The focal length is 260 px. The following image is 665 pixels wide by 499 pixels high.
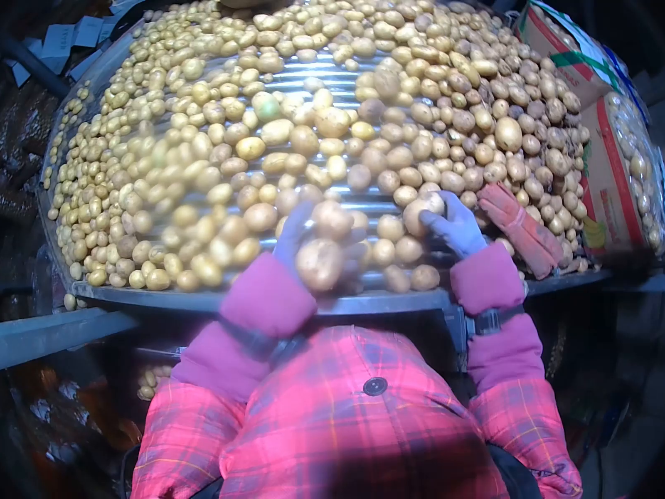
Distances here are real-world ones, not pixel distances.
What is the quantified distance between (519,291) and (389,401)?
0.240 meters

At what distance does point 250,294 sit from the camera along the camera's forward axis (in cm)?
27.3

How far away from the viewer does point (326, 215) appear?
0.293 metres

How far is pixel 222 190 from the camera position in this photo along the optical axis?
1.334 ft

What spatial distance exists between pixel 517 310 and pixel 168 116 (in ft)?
2.465

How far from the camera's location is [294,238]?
0.993ft

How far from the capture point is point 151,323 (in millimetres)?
521

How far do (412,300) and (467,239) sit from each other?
0.125 metres

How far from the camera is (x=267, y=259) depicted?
11.88 inches

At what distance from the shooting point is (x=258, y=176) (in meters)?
0.419

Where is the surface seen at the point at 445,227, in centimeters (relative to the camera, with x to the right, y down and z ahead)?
(15.4, -3.0, 32.3)

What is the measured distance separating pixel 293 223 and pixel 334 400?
0.202 m

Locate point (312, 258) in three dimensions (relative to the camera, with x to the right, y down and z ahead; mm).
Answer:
(-22, 10, 284)

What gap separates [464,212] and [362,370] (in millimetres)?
262

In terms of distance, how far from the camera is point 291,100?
1.383 feet

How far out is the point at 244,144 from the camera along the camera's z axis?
40.4cm

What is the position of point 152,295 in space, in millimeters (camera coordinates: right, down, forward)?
(-318, 82, 366)
